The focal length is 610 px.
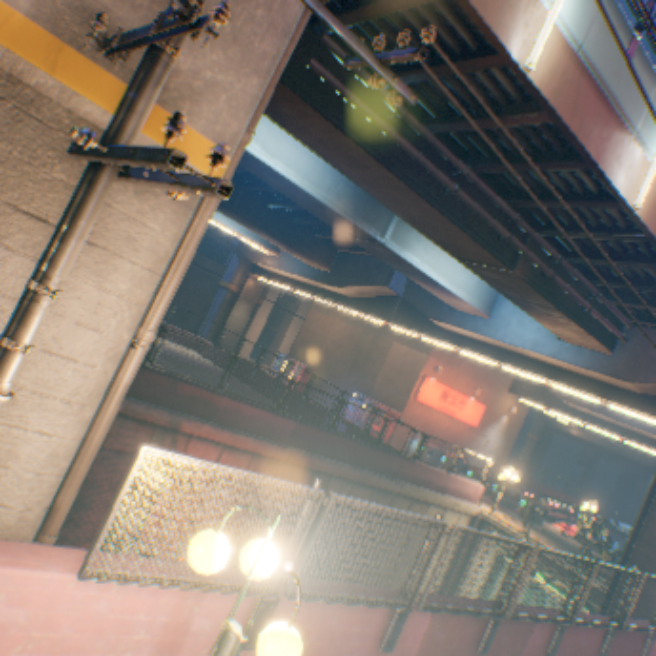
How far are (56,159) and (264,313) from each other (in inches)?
2061

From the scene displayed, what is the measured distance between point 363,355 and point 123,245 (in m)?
33.7

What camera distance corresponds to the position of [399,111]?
12793mm

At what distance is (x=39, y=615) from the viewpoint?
5086 millimetres

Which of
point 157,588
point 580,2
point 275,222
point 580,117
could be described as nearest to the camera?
point 157,588

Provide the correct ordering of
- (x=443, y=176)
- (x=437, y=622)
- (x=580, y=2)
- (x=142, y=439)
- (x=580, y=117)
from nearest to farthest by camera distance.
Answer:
1. (x=437, y=622)
2. (x=580, y=2)
3. (x=580, y=117)
4. (x=443, y=176)
5. (x=142, y=439)

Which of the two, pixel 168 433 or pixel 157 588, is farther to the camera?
pixel 168 433

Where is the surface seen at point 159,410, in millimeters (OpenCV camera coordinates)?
(-4645, 2238, 16895)

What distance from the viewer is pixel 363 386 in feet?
127

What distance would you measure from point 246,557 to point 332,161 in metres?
11.7

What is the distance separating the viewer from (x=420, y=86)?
12.5 meters

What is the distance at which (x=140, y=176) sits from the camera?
4.05 metres

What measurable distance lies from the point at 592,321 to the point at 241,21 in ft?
57.2

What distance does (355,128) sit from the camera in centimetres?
1267

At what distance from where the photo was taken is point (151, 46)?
425 cm

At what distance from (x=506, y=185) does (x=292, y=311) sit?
4629 centimetres

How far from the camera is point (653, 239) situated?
14.5m

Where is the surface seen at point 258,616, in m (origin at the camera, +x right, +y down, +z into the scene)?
(-0.72, 2.99, 6.48)

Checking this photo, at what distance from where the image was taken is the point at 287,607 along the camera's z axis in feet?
22.4

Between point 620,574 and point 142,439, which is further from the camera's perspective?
point 620,574

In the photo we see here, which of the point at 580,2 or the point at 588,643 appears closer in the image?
the point at 580,2

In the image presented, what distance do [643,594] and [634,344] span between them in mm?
7969

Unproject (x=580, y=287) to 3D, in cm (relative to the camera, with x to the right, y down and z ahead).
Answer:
(808, -136, 1948)
